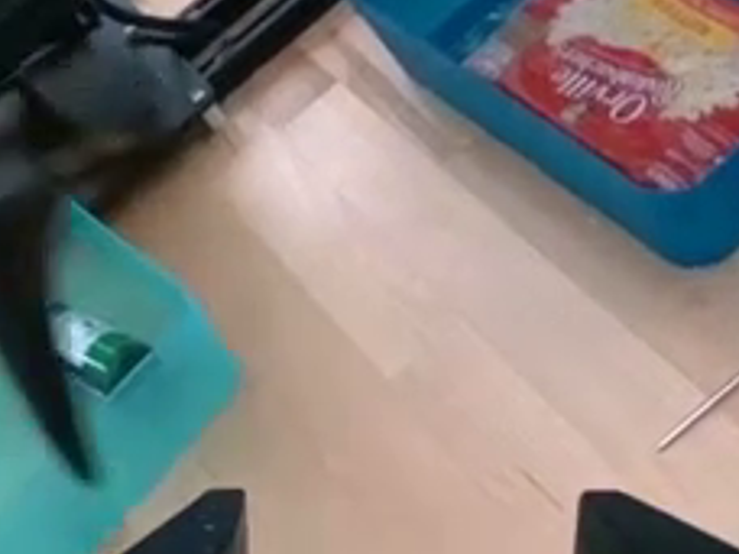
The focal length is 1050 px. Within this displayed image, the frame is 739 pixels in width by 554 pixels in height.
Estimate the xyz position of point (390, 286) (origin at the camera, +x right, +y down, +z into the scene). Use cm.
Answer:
(1.0, 0.5, 52.6)

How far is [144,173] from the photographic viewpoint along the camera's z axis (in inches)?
25.84

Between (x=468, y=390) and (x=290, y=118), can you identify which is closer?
(x=468, y=390)

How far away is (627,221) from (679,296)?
4.0 cm

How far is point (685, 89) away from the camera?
0.50 meters

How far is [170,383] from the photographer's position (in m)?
0.49

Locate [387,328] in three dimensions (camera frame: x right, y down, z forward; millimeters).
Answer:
(8, 26, 512)

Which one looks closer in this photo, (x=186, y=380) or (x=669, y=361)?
(x=669, y=361)

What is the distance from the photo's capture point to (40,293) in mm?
264

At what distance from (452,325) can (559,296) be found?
51 millimetres

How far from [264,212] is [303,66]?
109 mm

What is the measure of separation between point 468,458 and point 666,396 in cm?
8.6

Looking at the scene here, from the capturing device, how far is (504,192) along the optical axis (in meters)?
0.53

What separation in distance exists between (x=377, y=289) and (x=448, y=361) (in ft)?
0.20

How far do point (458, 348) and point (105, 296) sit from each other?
21.6 centimetres

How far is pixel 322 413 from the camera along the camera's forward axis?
1.639ft

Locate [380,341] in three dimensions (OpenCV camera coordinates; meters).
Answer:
(0.005, 0.032, 0.509)

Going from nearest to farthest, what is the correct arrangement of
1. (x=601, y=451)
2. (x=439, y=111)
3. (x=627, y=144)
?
1. (x=601, y=451)
2. (x=627, y=144)
3. (x=439, y=111)

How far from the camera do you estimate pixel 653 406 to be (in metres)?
0.43

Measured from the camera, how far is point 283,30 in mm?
664

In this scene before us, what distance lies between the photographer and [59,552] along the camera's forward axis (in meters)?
0.49

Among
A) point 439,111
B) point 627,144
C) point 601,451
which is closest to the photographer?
point 601,451
